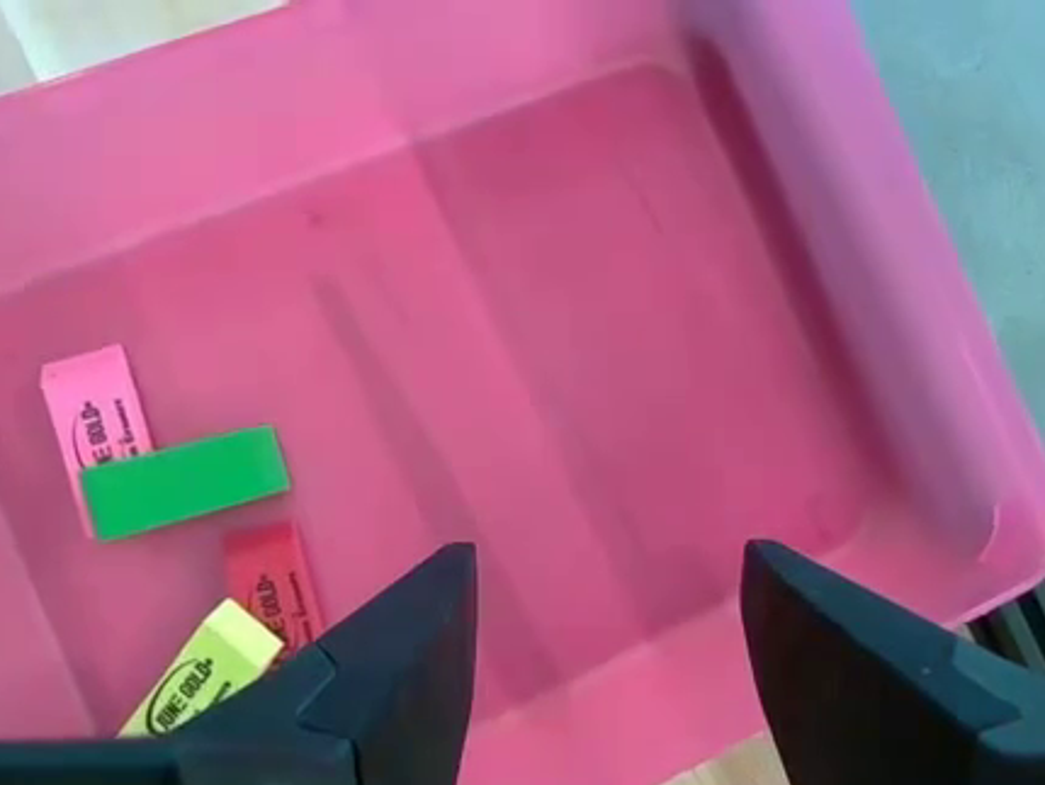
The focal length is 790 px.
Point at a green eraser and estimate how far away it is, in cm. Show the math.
Position in the image: (176, 484)
Opposite edges: (177, 448), (194, 516)
Span in pixels = sqrt((194 - 177)^2 + (516 - 448)^2) = 70 px
Physical span: about 1.9 cm
Distance = focal length * physical span / span in pixels = 790 * 1.9 / 70 = 21.4 cm
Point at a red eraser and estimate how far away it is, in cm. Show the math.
Position in the image: (268, 562)
Opposite edges: (238, 600), (310, 580)
Span in pixels = sqrt((310 - 238)^2 + (600 - 580)^2) = 75 px
Physical span: about 2.0 cm
Distance = focal length * physical span / span in pixels = 790 * 2.0 / 75 = 21.1 cm
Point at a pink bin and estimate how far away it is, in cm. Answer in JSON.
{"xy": [516, 241], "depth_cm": 24.4}
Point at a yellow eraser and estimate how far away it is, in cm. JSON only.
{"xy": [229, 652], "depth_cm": 20.9}
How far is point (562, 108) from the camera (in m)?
0.250
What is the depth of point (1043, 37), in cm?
126.4
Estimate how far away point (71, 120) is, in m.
0.179
